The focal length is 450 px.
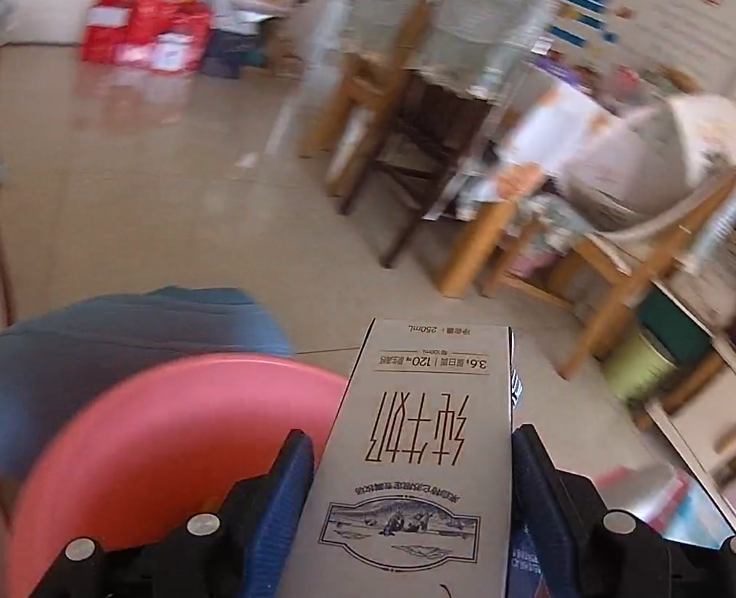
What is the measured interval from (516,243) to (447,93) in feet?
1.83

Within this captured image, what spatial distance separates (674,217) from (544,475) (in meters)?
1.28

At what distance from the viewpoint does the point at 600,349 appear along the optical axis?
1563 mm

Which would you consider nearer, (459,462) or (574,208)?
(459,462)

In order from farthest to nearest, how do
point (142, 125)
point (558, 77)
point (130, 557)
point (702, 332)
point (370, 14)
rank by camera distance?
point (142, 125)
point (370, 14)
point (702, 332)
point (558, 77)
point (130, 557)

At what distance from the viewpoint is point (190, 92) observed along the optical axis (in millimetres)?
2077

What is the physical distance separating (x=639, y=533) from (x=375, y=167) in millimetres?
1504

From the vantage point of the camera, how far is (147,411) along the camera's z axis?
198 mm

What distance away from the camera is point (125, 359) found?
0.817 feet

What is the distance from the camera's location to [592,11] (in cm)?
168.2

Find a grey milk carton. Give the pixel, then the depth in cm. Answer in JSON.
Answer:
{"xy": [412, 504], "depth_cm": 10.1}

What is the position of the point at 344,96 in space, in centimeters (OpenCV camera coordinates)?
(-11.9, -88.6, 181.1)

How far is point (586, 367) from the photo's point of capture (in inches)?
58.43

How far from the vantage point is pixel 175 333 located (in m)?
0.28

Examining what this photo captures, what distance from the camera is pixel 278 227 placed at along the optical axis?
1368mm

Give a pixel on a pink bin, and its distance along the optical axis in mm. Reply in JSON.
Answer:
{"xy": [158, 425], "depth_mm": 207}

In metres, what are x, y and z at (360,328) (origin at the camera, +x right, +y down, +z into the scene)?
(-0.021, 0.076, 1.140)

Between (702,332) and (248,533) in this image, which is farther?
(702,332)

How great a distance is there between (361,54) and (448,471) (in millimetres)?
1617
